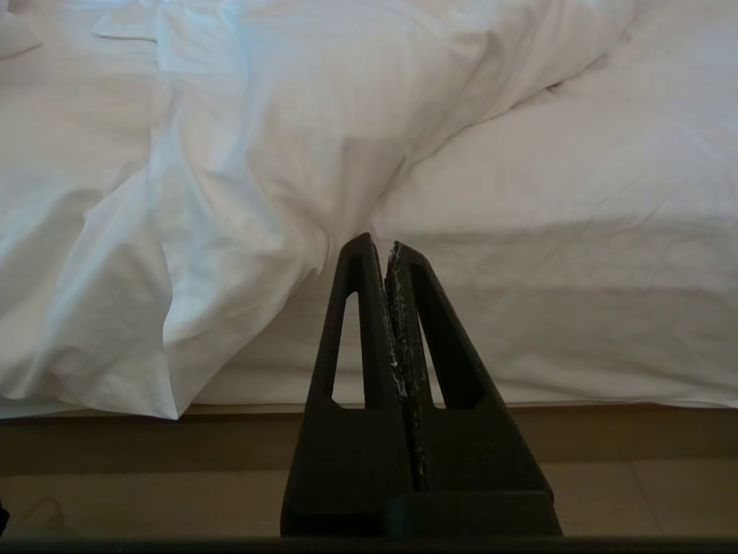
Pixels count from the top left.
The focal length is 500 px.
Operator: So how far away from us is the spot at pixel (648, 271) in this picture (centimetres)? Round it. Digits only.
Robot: 44
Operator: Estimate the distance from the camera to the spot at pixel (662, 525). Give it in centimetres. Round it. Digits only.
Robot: 72
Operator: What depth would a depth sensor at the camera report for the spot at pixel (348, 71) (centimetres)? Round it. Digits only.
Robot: 37
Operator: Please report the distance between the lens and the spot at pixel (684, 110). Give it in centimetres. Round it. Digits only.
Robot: 49
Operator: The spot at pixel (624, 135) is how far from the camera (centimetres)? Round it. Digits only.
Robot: 46
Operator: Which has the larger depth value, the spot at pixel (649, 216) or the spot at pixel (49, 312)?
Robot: spot at pixel (649, 216)
